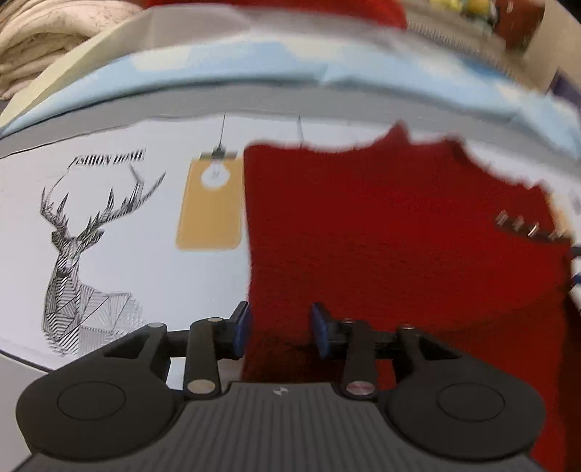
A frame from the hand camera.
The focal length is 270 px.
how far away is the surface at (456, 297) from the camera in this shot About 19.3cm
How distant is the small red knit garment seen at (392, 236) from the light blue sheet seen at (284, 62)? About 36.0cm
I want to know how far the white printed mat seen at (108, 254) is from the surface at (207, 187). About 12.0cm
